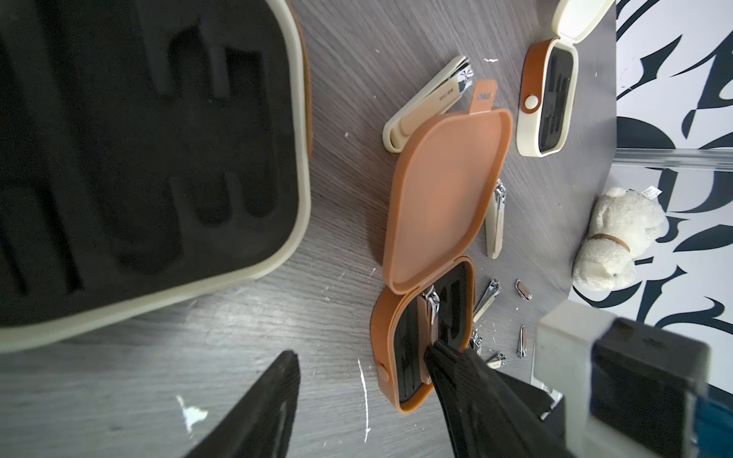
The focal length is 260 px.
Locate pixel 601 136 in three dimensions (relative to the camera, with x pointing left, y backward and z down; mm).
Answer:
(-495, -550, -172)

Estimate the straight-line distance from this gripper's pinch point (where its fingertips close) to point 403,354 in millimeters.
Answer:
101

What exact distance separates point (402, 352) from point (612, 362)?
122mm

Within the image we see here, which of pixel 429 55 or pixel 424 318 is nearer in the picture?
pixel 429 55

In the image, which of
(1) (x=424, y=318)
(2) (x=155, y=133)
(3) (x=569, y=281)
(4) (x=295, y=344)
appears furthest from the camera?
(3) (x=569, y=281)

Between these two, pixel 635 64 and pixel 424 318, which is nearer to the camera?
pixel 424 318

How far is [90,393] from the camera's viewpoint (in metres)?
0.09

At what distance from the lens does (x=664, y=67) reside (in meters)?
0.51

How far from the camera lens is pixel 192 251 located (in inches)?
3.56

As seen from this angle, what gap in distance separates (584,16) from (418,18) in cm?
22.5

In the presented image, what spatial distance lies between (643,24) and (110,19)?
2.415 ft

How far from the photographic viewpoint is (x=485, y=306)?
297 millimetres

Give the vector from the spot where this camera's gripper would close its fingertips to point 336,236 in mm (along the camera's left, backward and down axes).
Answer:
(20, -52, -42)

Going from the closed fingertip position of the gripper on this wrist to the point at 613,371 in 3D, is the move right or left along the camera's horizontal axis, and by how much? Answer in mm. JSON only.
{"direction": "right", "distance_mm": 82}

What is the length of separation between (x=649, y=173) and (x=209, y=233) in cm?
101.2

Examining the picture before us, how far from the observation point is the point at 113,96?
75 mm

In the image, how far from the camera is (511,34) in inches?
8.96

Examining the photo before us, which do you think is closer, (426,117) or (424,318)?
(426,117)

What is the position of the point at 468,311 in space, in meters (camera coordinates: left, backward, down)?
(-0.088, -0.233, 0.076)

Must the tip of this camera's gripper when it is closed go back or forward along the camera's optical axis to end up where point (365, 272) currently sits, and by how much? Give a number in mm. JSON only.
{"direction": "forward", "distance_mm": 73}

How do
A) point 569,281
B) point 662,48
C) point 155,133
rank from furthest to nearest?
point 569,281
point 662,48
point 155,133

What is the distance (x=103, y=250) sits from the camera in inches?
3.03

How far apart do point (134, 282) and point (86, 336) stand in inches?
1.12

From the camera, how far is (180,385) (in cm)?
10.9

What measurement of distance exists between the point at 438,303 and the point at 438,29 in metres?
0.18

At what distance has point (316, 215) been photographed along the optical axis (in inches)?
5.35

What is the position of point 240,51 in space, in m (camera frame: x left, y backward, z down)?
(0.046, -0.090, -0.056)
